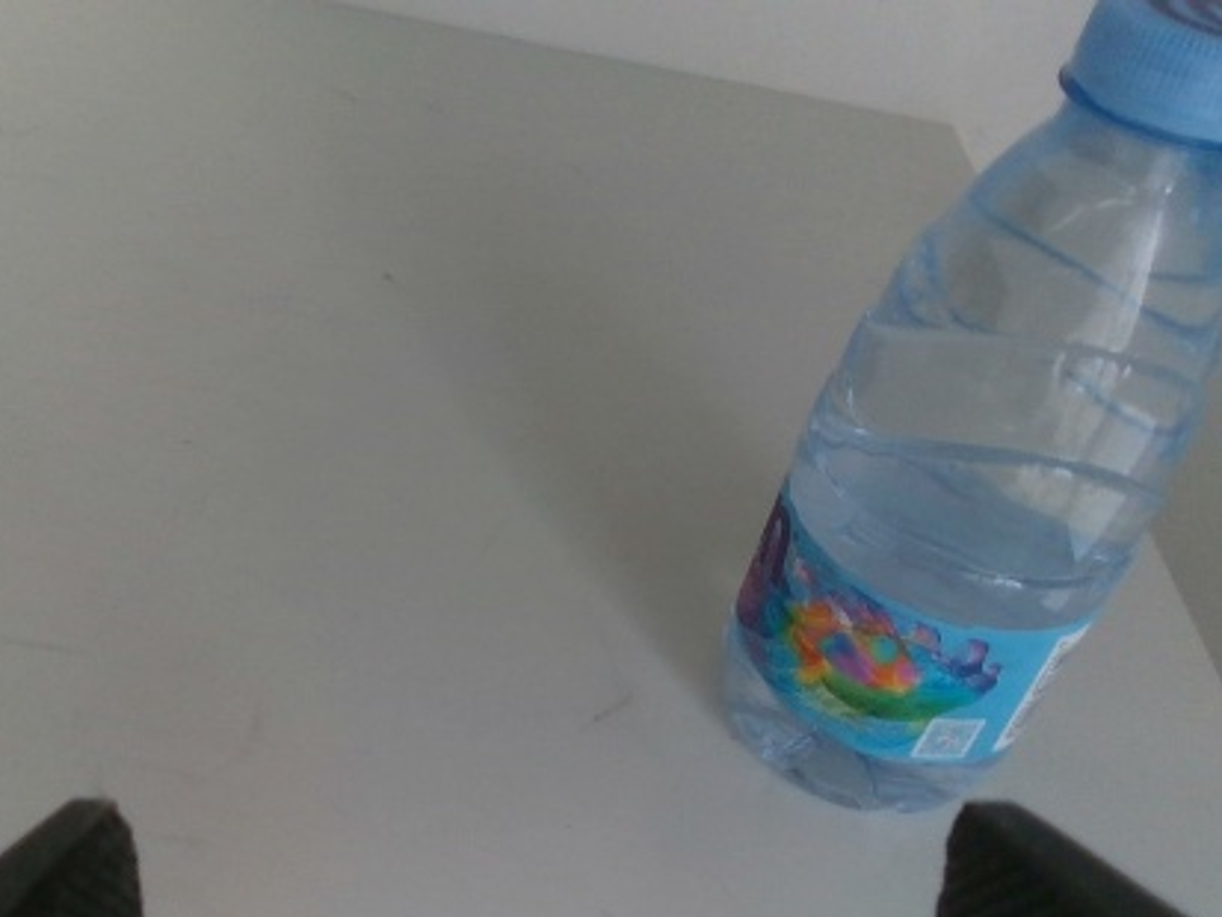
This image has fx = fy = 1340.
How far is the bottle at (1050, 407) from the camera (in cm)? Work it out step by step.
Real span ≈ 5.8 cm
Edges: (869, 317), (1173, 469)
Span in the image = sqrt((1173 - 869)^2 + (469 - 317)^2) = 340 px
Depth = focal length * real span / span in the image = 1340 * 5.8 / 340 = 22.9 cm
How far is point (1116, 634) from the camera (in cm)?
35.4
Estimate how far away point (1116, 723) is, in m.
0.33
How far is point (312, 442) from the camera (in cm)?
35.3
